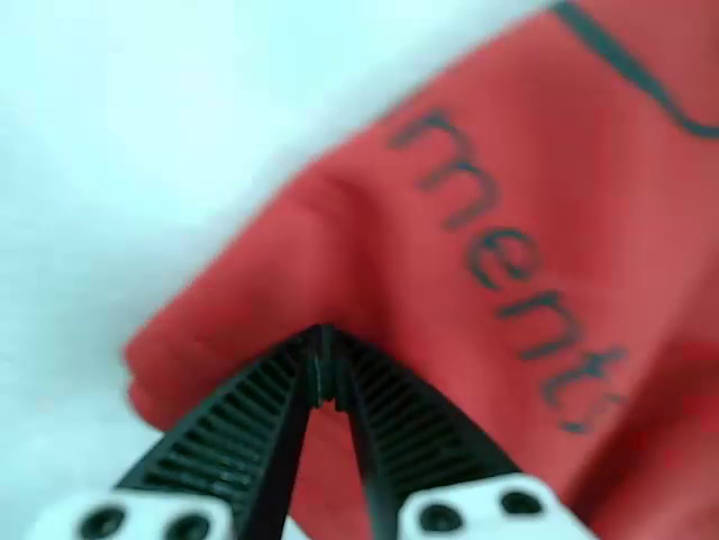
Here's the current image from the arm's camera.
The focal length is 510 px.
What's the camera depth reading for point [435, 392]? Use a full sentence.
Answer: Measured from the camera, point [435, 392] is 10.4 centimetres away.
I'd like the distance from the camera to point [246, 295]. Use a full sentence.
Answer: The distance from the camera to point [246, 295] is 11.9 centimetres.
Point [202, 259] is how far from the camera? Use a full sentence.
Answer: From where the picture was taken, point [202, 259] is about 11.8 centimetres away.
What distance is point [180, 308] from the camera at? Use a full sentence.
Answer: From the lens, point [180, 308] is about 12.0 centimetres away.
What is the distance between the camera and point [25, 464]? Use a full sentence.
Answer: Measured from the camera, point [25, 464] is 14.2 centimetres away.
